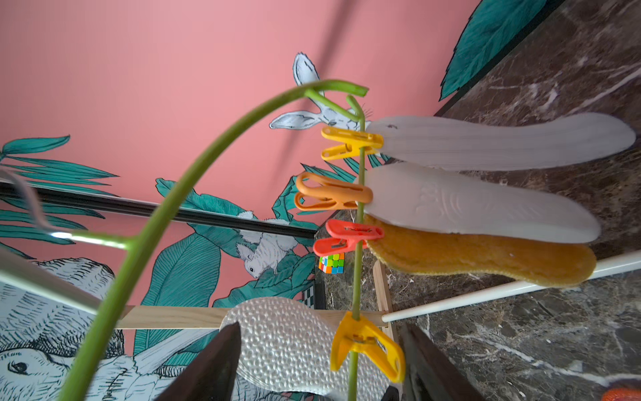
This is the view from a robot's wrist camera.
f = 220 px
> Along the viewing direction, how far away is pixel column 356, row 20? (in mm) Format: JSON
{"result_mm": 331}
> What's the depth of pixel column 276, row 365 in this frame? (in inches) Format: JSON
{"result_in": 8.9}
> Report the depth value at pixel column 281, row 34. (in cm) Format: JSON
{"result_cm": 34.7}
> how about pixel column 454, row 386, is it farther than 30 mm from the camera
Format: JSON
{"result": true}
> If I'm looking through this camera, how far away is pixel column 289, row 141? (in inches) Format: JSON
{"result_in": 21.1}
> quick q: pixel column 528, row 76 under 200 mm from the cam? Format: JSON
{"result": false}
